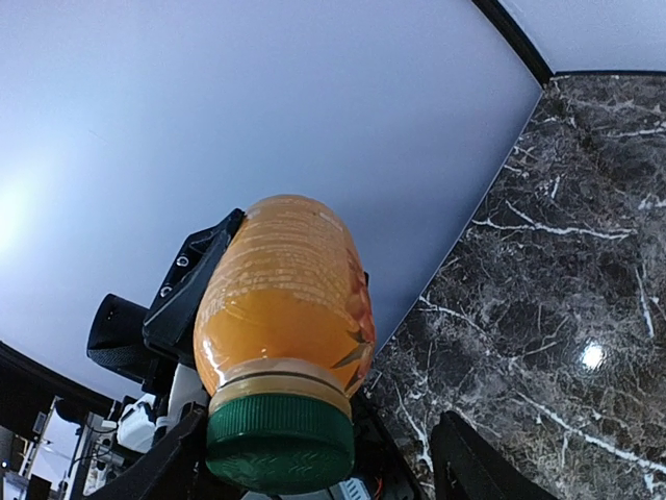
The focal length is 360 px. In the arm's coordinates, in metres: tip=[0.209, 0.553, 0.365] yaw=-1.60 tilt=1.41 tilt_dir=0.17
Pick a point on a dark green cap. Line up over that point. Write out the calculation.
Dark green cap: pixel (274, 443)
Where the gripper would land: (324, 432)
Offset right in the picture ≈ 0.006 m (measured parallel to the ground, though from here the point appears left of the landing spot)
Offset up in the picture ≈ -0.010 m
Picture right, in the arm's axes = (cos(yaw), sin(yaw)) = (cos(-1.60), sin(-1.60)) = (-0.029, -1.000)
Picture up, in the arm's axes = (-sin(yaw), cos(yaw)) = (1.000, -0.029)
Move = offset right · picture right + offset up · picture up = 0.006 · (-0.029, -1.000) + (-0.010) · (1.000, -0.029) = (-0.010, -0.006) m
New position = tip + move = (0.209, 0.553) + (-0.010, -0.006) = (0.199, 0.547) m
Length of the move = √((-0.010)² + (-0.006)²) = 0.012 m
Lined up already (within 0.02 m)? 0.012 < 0.02, so yes
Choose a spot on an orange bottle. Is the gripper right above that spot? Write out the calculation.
Orange bottle: pixel (285, 327)
Where the gripper would land: (324, 432)
Offset right in the picture ≈ 0.009 m (measured parallel to the ground, though from here the point appears left of the landing spot)
Offset up in the picture ≈ 0.022 m
Picture right, in the arm's axes = (cos(yaw), sin(yaw)) = (cos(-1.60), sin(-1.60)) = (-0.029, -1.000)
Picture up, in the arm's axes = (-sin(yaw), cos(yaw)) = (1.000, -0.029)
Move = offset right · picture right + offset up · picture up = 0.009 · (-0.029, -1.000) + 0.022 · (1.000, -0.029) = (0.022, -0.010) m
New position = tip + move = (0.209, 0.553) + (0.022, -0.010) = (0.231, 0.543) m
Length of the move = √(0.022² + (-0.010)²) = 0.024 m
Lined up (within 0.02 m)? 0.024 ≥ 0.02, so no
